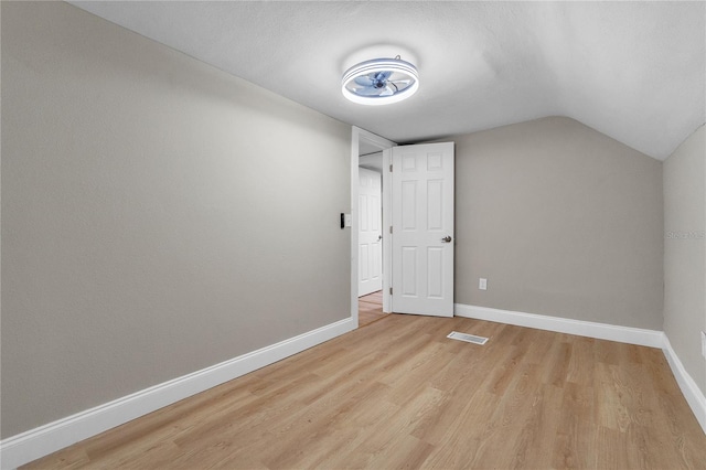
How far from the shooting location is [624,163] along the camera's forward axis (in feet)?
9.80

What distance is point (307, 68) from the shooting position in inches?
88.4

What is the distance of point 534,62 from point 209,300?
277 centimetres

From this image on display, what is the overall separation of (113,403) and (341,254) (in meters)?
2.11

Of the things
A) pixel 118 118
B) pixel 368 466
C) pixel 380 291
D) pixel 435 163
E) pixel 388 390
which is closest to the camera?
pixel 368 466

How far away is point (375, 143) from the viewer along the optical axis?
3873mm

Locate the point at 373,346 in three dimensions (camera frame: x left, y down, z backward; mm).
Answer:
(-190, 1044, -2930)

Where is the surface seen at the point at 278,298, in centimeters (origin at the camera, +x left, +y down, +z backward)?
(64, 54, -269)

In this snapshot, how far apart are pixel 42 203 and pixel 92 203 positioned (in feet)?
0.63

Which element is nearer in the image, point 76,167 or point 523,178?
point 76,167

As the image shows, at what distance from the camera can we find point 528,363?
2.53 metres

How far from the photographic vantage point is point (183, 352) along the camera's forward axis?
2068 millimetres

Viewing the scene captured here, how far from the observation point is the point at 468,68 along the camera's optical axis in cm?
224

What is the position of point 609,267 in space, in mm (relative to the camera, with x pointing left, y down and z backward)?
(-2506, 318, -3070)

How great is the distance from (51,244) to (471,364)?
2813 mm

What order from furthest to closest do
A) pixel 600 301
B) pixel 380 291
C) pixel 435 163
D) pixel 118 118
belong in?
pixel 380 291 → pixel 435 163 → pixel 600 301 → pixel 118 118

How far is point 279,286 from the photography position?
2.70m

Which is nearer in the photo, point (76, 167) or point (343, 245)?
point (76, 167)

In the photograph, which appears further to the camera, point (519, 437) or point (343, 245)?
point (343, 245)

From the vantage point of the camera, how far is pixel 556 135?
3.32 meters

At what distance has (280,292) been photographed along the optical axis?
270 centimetres

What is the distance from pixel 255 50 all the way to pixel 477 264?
3.20 m

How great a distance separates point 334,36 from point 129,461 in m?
2.48
